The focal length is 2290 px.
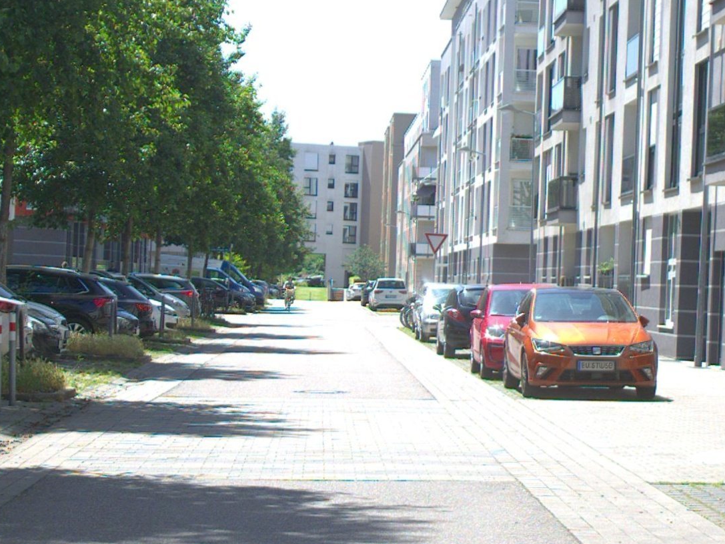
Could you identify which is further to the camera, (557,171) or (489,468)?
(557,171)

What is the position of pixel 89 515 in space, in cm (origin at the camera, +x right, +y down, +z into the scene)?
(-173, 153, 1436)

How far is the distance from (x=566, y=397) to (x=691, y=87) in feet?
68.2

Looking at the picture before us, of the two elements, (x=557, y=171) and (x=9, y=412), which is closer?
(x=9, y=412)

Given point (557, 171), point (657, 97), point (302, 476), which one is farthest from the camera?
point (557, 171)

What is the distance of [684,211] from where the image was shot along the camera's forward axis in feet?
161

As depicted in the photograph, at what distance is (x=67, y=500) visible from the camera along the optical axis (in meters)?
15.3

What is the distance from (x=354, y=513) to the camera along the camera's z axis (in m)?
14.8

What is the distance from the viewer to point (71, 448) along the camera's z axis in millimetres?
19928

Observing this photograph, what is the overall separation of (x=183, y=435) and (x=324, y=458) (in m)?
2.84

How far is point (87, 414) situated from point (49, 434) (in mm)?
2946

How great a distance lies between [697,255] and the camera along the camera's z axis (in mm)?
48387

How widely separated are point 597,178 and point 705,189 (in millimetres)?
18914

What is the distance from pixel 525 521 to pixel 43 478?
4.40 metres

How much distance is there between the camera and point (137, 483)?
16.5 m

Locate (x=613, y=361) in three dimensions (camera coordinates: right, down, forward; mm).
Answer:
(3215, 1132, 29263)

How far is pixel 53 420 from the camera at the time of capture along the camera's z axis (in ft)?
77.4

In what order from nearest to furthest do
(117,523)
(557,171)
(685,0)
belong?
(117,523)
(685,0)
(557,171)

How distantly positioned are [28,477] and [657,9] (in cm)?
4103

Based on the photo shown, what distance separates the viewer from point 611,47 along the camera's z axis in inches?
2546

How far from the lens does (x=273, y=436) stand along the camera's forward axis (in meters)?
21.8

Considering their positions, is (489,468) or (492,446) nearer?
(489,468)

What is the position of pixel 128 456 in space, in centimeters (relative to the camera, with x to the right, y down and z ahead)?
(-196, 154, 1909)
